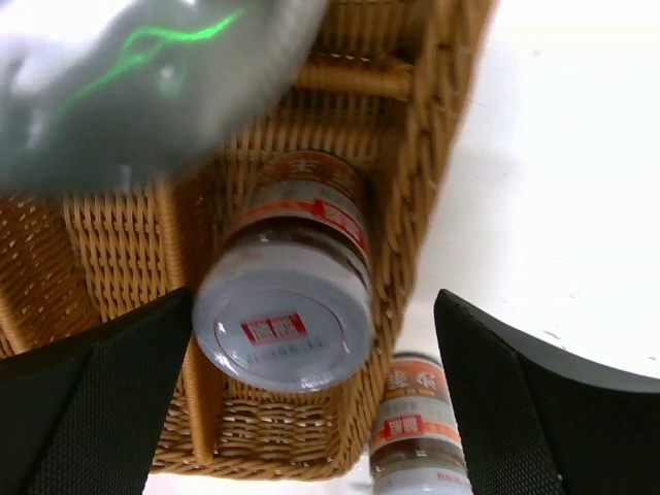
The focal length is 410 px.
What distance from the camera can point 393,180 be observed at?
0.153 m

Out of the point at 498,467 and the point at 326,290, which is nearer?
the point at 498,467

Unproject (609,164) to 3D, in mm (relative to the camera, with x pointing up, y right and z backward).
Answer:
(46, 144, -206)

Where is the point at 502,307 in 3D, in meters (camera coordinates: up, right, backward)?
(-0.036, 0.114, -0.267)

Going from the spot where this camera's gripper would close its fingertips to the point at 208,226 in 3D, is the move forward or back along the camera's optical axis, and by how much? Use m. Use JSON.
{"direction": "forward", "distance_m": 0.067}

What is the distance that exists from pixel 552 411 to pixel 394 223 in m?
0.099

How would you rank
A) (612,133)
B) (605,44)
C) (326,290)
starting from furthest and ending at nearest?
1. (612,133)
2. (605,44)
3. (326,290)

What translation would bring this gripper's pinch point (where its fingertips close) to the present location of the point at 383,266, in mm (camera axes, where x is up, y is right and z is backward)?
(11, 29, -23)

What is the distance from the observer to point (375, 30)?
168 millimetres

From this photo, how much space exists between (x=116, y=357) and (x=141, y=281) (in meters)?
0.168

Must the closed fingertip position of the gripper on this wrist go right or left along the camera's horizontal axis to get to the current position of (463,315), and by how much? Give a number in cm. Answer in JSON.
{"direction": "right", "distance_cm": 4.5}

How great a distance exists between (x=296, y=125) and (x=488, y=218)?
0.387 feet

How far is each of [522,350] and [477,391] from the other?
22mm

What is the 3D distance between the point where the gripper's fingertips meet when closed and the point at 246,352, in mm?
30

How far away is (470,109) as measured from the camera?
0.191 m

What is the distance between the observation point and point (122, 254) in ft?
0.777

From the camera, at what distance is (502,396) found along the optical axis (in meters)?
0.089

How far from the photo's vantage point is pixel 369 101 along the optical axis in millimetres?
186

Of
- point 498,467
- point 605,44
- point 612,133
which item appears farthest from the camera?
point 612,133

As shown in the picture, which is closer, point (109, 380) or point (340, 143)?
point (109, 380)

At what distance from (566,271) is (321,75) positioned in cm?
20.4

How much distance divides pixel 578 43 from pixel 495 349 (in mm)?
155

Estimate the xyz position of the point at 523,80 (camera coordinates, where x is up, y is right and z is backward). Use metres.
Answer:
(0.079, 0.088, -0.183)

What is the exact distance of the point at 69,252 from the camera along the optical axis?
233 mm

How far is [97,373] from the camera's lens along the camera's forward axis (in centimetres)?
9.0

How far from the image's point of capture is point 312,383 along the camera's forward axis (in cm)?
14.7
